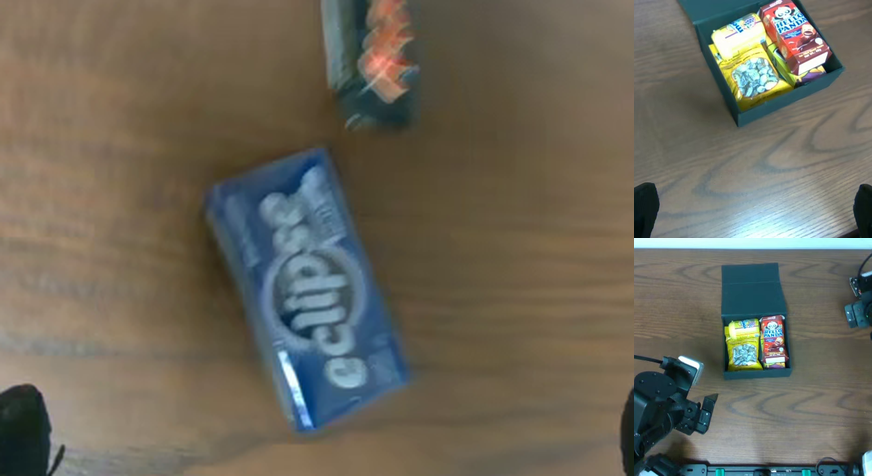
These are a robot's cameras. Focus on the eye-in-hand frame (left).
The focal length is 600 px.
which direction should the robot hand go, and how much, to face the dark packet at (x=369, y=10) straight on Approximately 0.014 m to the right and 0.049 m up.
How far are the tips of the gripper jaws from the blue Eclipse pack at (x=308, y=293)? About 0.083 m straight-line.
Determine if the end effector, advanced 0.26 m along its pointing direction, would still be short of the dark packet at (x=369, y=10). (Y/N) N
